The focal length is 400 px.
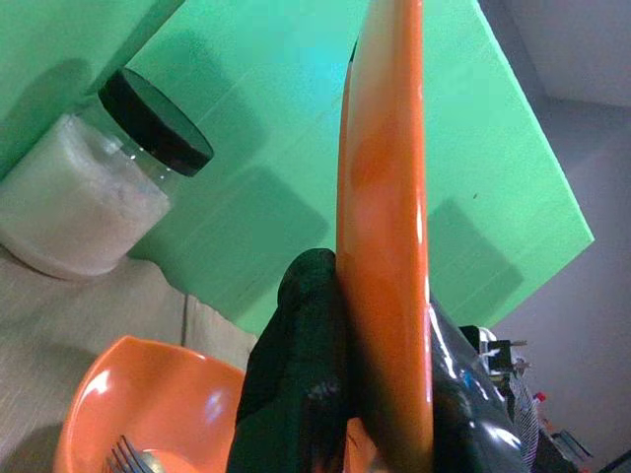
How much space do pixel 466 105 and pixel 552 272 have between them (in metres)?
0.325

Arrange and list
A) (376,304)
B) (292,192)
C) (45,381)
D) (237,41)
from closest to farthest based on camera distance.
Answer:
(376,304) → (45,381) → (237,41) → (292,192)

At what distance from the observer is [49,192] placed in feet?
0.958

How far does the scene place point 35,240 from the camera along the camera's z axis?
0.301 meters

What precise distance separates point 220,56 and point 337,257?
35.9cm

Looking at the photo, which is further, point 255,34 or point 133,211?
point 255,34

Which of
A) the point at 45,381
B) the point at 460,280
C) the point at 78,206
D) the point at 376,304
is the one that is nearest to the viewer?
the point at 376,304

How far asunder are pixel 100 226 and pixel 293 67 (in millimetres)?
233

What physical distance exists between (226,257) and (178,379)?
0.197m

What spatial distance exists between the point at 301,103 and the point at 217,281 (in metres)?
0.225

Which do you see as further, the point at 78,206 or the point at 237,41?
the point at 237,41

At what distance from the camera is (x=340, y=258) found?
0.077m

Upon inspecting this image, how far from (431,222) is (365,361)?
19.41 inches

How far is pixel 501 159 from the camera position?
1.677 feet

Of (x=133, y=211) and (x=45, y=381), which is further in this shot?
(x=133, y=211)

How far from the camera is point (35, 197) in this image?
0.962ft

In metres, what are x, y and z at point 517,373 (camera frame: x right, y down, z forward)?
(0.140, 0.097, 0.282)

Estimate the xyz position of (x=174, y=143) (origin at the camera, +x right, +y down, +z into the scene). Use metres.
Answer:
(-0.108, -0.070, 0.299)

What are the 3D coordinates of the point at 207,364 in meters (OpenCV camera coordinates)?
(-0.085, 0.097, 0.306)

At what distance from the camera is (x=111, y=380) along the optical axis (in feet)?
0.774

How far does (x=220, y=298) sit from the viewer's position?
19.27 inches

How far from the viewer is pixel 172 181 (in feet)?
1.082

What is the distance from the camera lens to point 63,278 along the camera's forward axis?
1.065 ft
